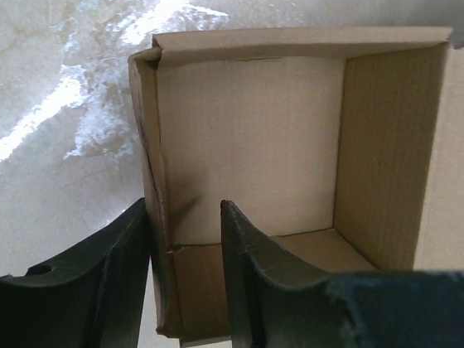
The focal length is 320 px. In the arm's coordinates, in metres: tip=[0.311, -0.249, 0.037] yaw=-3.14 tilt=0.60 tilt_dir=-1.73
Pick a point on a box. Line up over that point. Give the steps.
Box: at (328, 130)
Spot straight below the gripper: (183, 189)
Gap right in the image ≈ 0.077 m
Gap up in the image ≈ 0.030 m
Image right, in the arm's axes = (cos(yaw), sin(yaw)) = (cos(-3.14), sin(-3.14)) = (-1.000, -0.002)
Image up, in the arm's axes = (-sin(yaw), cos(yaw)) = (0.002, -1.000)
Move = gap right × image right + gap up × image up = 0.077 × (-1.000, -0.002) + 0.030 × (0.002, -1.000) = (-0.077, -0.030) m
Goal = tip + move = (0.311, -0.249) + (-0.077, -0.030) = (0.234, -0.279) m
Distance to move = √((-0.077)² + (-0.030)²) = 0.083 m
Lined up before moving (within 0.02 m)? 0.083 ≥ 0.02, so no
